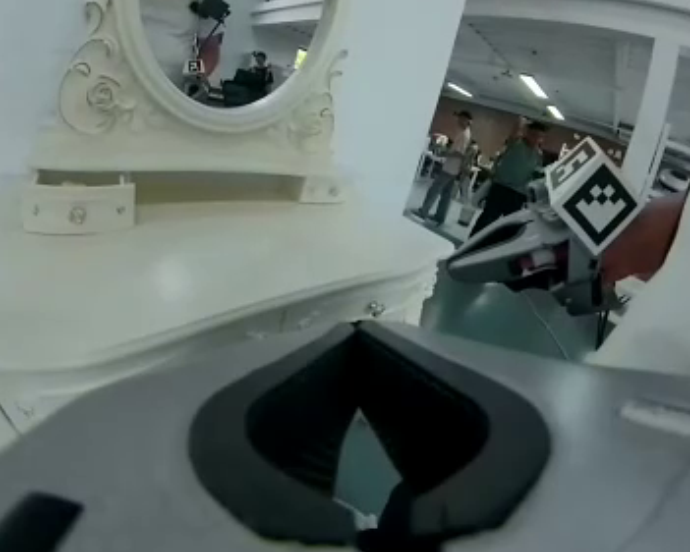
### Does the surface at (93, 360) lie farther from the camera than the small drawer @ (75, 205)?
no

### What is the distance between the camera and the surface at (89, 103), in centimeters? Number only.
39.4

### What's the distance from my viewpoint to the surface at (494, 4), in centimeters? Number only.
222.4

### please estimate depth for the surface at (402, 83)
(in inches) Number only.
37.3

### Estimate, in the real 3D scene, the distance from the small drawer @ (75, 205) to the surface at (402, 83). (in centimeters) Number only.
108.0

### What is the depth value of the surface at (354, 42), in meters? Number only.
0.700

